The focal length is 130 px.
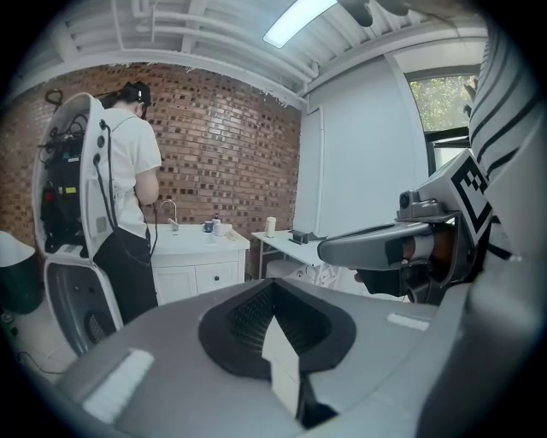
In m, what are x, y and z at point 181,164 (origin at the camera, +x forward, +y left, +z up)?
(0.958, 0.818, 0.470)

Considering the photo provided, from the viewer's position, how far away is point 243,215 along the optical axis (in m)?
1.370

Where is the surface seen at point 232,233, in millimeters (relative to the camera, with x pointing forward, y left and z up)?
(1100, 367, -137)

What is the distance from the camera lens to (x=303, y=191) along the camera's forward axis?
5.393 feet

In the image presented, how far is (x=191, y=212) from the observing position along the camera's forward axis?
3.515 feet

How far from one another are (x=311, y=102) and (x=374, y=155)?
4.174ft

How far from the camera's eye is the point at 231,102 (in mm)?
1074

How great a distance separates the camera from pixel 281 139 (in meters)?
1.496

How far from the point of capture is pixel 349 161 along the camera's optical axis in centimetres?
112.7

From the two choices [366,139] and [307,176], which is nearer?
[366,139]

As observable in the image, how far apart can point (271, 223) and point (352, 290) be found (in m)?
1.028

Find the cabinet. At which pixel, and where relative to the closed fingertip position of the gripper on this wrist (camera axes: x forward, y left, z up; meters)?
(197, 276), offset (0.625, 0.507, -0.337)

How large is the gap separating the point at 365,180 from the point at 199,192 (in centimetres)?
152.7

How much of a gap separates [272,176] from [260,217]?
20.16 inches

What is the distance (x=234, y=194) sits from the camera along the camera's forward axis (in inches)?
50.57

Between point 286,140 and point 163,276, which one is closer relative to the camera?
point 163,276

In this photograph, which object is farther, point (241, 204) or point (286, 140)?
point (286, 140)

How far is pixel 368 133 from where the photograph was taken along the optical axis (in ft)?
3.050
